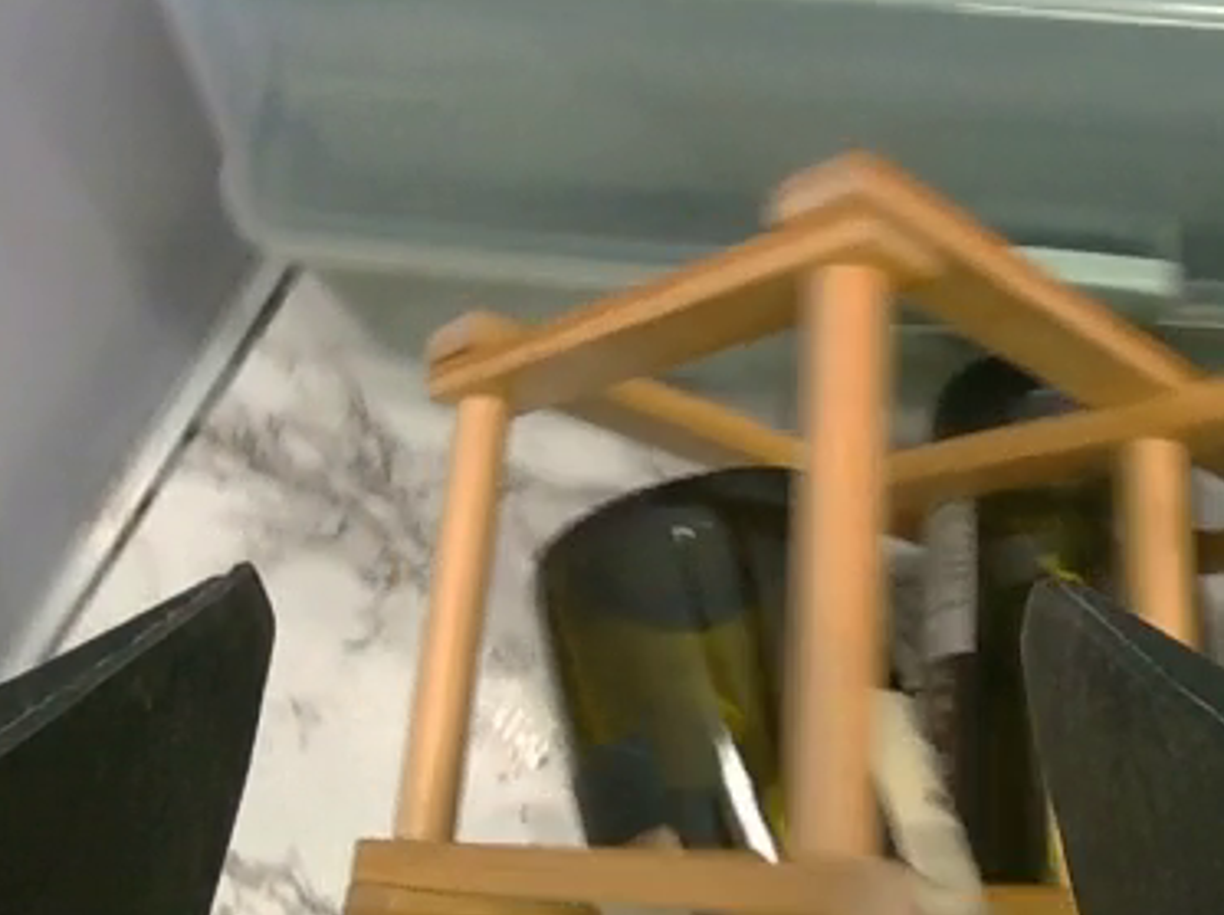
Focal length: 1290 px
Input: With sorted(objs, key=lambda o: o.x), would the slat appear before or after a detection at the image's centre column?
Output: after
Input: After mirroring the image top-to-bottom, which would appear higher, the slat or the bottle at x=694, y=762?
Output: the bottle
Input: Would the slat have a smaller row number than the bottle at x=694, y=762 in an image array where row 0 is the top?
Output: yes
